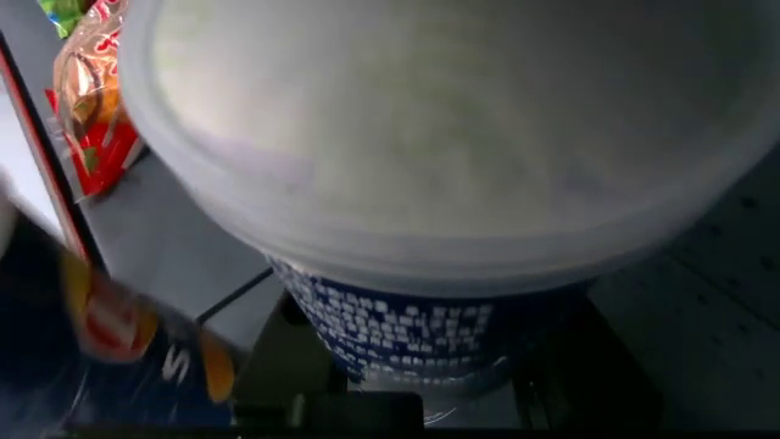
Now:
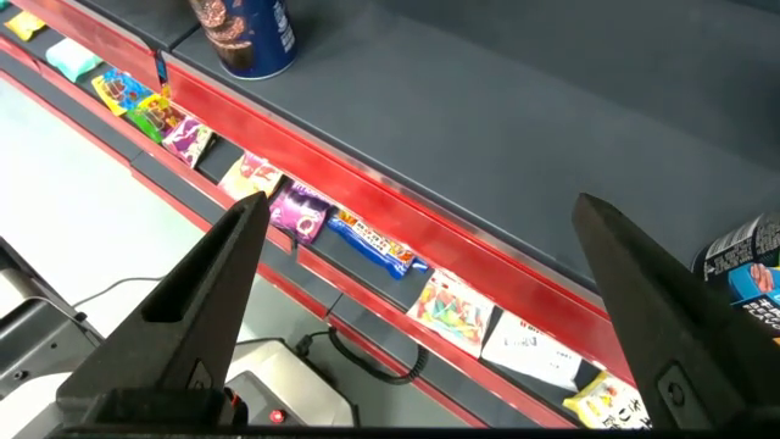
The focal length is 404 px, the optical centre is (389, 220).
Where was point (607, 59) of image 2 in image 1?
out of view
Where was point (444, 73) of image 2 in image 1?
out of view
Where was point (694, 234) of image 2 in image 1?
out of view
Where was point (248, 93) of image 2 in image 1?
out of view
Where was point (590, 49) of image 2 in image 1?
out of view
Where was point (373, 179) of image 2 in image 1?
out of view
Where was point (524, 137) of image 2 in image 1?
out of view
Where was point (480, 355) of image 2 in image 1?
out of view
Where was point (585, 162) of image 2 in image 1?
out of view
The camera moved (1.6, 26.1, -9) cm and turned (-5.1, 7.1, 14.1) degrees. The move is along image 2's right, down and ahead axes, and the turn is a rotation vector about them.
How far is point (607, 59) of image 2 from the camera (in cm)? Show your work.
Same point in image 1: out of view, so can't triangulate
Estimated depth ~ 31.1 cm
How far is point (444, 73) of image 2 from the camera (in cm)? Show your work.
Same point in image 1: out of view, so can't triangulate
Estimated depth ~ 31.2 cm
